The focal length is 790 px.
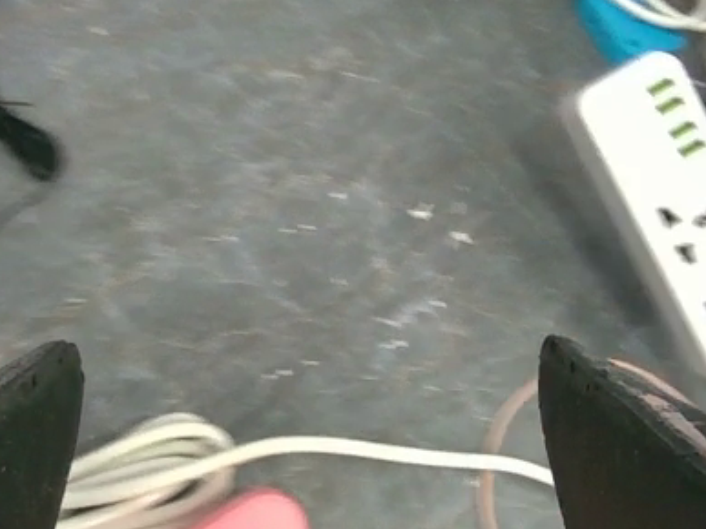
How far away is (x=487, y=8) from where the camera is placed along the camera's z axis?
49.8cm

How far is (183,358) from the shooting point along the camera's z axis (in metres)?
0.36

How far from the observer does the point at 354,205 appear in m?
0.42

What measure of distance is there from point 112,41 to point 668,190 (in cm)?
28.8

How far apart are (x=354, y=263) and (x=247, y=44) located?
14.0cm

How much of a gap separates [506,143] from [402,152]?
6.6 centimetres

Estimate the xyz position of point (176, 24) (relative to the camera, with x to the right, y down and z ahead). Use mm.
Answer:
(-98, -132, 429)

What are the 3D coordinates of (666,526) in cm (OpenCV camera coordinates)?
(3.7, 3.1, 9.6)

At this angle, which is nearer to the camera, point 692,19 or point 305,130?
point 305,130

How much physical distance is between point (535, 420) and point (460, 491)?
56mm

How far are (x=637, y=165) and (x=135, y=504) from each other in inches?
10.23

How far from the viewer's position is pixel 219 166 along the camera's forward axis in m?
0.40

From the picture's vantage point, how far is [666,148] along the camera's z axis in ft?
1.18

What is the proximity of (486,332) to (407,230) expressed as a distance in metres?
0.07

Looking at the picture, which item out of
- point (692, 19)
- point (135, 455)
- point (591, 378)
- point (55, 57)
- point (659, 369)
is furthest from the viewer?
point (692, 19)

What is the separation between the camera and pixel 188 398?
1.166ft

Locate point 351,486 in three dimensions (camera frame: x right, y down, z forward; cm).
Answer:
(-0.1, 10.1, 36.2)

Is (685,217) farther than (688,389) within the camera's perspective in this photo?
No

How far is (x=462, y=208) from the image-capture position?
0.44 meters

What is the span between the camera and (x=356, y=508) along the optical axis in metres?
0.36

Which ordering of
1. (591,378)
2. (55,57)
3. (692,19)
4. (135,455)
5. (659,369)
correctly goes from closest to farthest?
(591,378)
(135,455)
(55,57)
(659,369)
(692,19)

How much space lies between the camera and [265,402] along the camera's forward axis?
0.36 m
